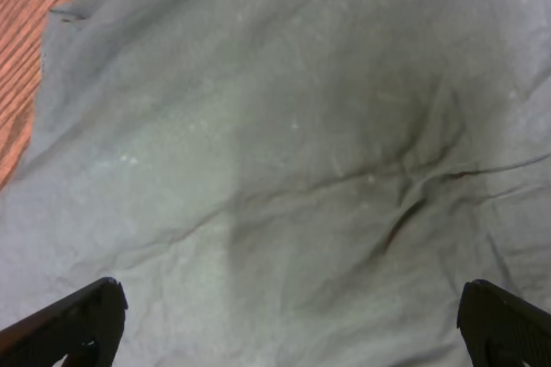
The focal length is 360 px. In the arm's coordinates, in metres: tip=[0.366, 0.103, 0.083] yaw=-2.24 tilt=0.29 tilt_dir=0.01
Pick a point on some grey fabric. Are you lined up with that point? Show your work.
Grey fabric: pixel (320, 150)
Where the gripper would land: (325, 198)
Gap right in the picture ≈ -0.003 m
Gap up in the picture ≈ 0.025 m
Picture right, in the arm's axes = (cos(yaw), sin(yaw)) = (cos(-2.24), sin(-2.24)) = (-0.620, -0.784)
Picture up, in the arm's axes = (-sin(yaw), cos(yaw)) = (0.784, -0.620)
Move = gap right × picture right + gap up × picture up = -0.003 × (-0.620, -0.784) + 0.025 × (0.784, -0.620) = (0.021, -0.013) m
New position = tip + move = (0.366, 0.103) + (0.021, -0.013) = (0.387, 0.090) m
Length of the move = √(0.021² + (-0.013)²) = 0.025 m
Lined up (within 0.02 m)? 0.025 ≥ 0.02, so no
